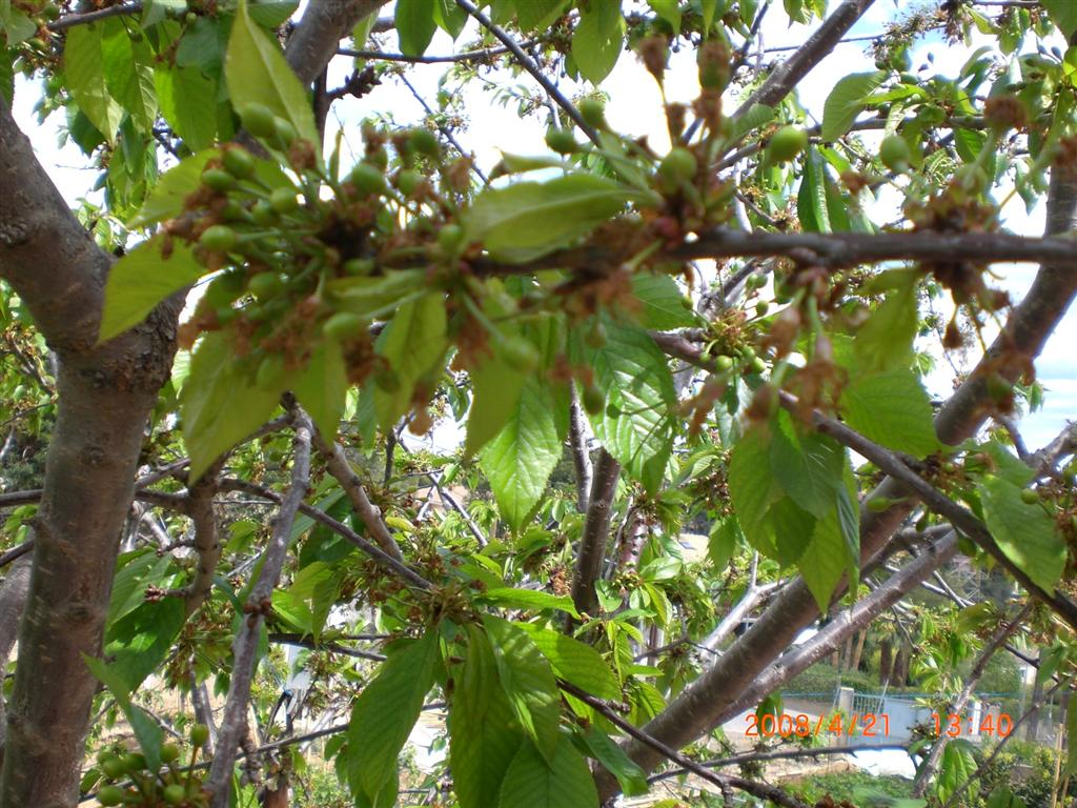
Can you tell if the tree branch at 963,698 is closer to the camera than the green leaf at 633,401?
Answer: no
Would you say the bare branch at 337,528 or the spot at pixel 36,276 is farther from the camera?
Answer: Checking the bare branch at 337,528 against the spot at pixel 36,276, the farther from the camera turns out to be the bare branch at 337,528.
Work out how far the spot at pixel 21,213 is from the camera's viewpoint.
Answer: The range from the camera to the spot at pixel 21,213 is 69.8 cm.
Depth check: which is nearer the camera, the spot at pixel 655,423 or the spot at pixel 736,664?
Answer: Between the spot at pixel 655,423 and the spot at pixel 736,664, the lens is nearest to the spot at pixel 655,423.
